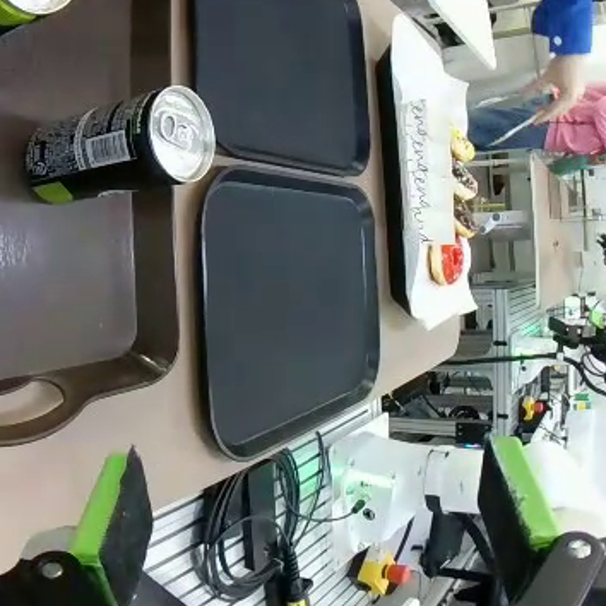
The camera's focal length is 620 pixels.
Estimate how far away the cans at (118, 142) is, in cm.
33.5
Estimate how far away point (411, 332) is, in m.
0.90
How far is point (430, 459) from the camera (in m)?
0.98
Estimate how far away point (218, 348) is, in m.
0.52
